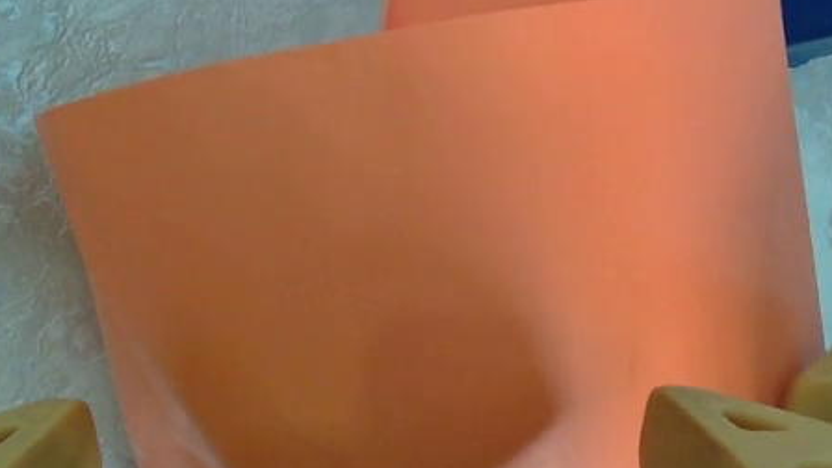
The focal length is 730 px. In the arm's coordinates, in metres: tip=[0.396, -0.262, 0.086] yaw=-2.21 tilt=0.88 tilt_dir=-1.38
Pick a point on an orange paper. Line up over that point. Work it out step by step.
Orange paper: pixel (403, 266)
Spot straight below the gripper: (362, 422)
Error right in the picture ≈ 0.001 m
Error up in the picture ≈ 0.021 m
Picture right, in the arm's axes = (cos(yaw), sin(yaw)) = (cos(-2.21), sin(-2.21)) = (-0.597, -0.803)
Picture up, in the arm's axes = (-sin(yaw), cos(yaw)) = (0.803, -0.597)
Move = error right * picture right + error up * picture up = 0.001 * (-0.597, -0.803) + 0.021 * (0.803, -0.597) = (0.016, -0.013) m
New position = tip + move = (0.396, -0.262) + (0.016, -0.013) = (0.412, -0.275) m
Distance to move = sqrt(0.016^2 + (-0.013)^2) = 0.021 m
Lined up already (within 0.02 m)? 0.021 >= 0.02, so no
